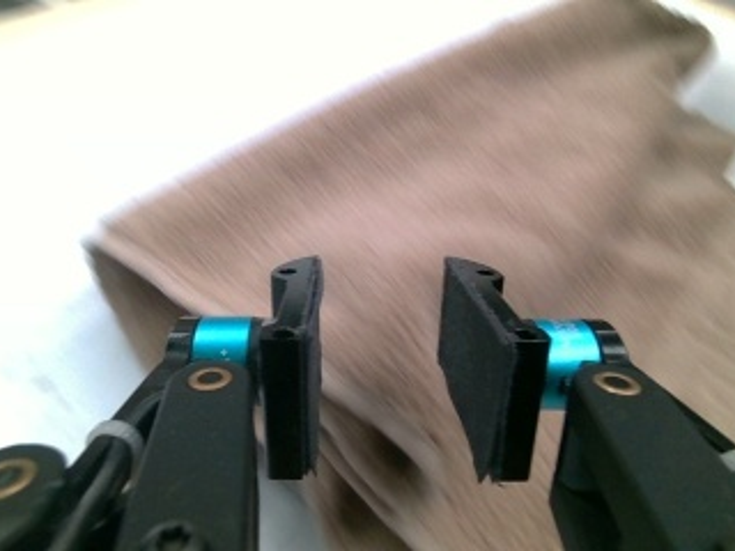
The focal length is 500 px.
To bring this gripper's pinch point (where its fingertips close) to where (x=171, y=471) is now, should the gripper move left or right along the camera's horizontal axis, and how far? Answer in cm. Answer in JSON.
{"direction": "left", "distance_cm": 2.3}

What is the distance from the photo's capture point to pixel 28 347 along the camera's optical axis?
0.567 feet

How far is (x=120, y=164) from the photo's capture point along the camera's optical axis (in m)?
0.241

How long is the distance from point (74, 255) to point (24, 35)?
20.2 cm

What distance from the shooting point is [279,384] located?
0.076m

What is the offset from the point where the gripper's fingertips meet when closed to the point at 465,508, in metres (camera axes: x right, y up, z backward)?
(0.028, -0.065, -0.043)

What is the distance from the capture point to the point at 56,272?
0.195 meters

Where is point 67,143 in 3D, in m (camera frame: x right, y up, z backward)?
(-0.154, 0.068, -0.245)

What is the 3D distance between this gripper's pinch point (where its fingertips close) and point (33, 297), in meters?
0.151

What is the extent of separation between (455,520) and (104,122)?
0.254 m

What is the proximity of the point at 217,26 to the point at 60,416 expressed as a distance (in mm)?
289

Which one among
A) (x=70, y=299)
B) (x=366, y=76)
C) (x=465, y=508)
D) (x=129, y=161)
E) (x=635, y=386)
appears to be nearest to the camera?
(x=635, y=386)

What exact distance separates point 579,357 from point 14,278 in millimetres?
207

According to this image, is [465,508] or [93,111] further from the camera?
[93,111]

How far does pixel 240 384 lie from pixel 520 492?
0.133 m

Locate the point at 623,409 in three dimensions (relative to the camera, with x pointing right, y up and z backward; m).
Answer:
(0.033, -0.017, -0.067)

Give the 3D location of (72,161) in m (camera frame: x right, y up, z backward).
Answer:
(-0.147, 0.057, -0.237)

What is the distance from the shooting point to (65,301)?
0.187 m

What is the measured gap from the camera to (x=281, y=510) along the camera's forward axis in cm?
15.4

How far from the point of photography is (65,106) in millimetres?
263

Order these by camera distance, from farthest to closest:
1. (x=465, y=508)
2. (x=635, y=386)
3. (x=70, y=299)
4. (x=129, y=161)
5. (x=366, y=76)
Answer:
(x=366, y=76) > (x=129, y=161) > (x=70, y=299) > (x=465, y=508) > (x=635, y=386)

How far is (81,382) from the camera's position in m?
0.168

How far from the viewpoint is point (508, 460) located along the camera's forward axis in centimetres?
8.0

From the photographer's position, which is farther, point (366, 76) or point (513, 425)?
point (366, 76)

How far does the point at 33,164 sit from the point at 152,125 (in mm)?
63

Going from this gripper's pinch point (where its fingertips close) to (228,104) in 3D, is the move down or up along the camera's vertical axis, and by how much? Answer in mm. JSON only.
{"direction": "up", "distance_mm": 108}

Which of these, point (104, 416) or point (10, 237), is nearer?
point (104, 416)
